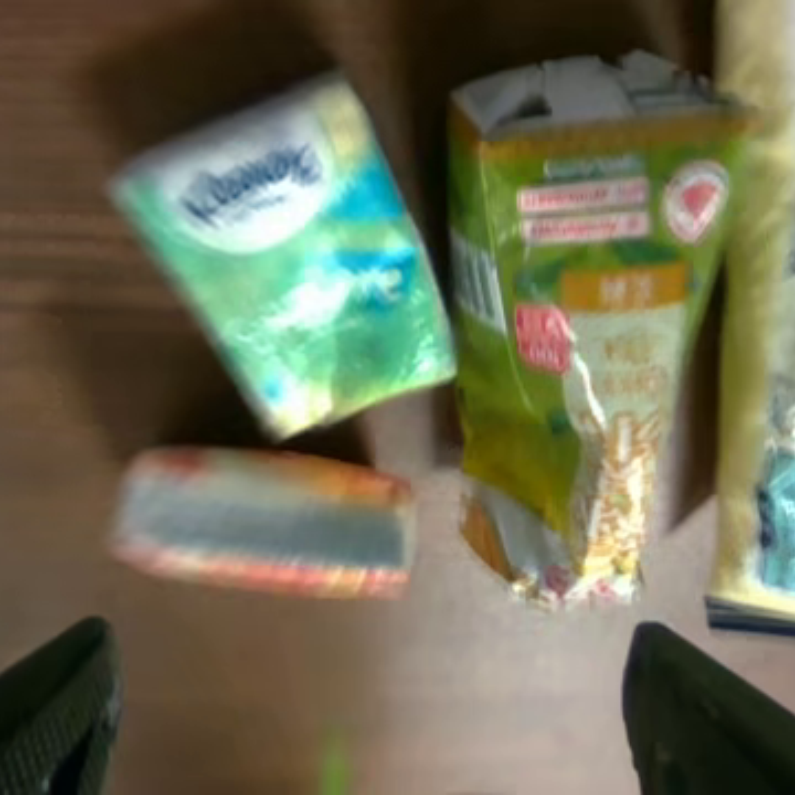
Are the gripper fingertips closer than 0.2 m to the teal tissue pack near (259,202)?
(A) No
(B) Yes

B

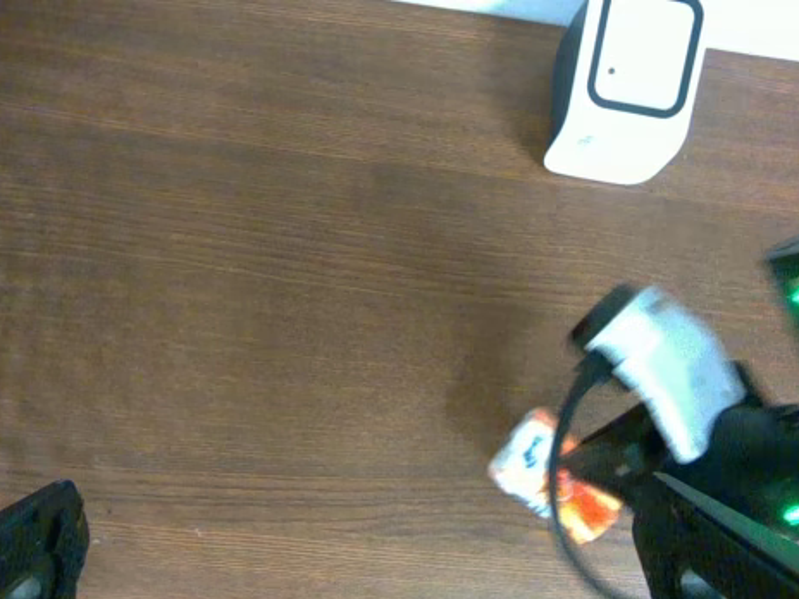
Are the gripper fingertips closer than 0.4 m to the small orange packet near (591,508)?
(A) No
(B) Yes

B

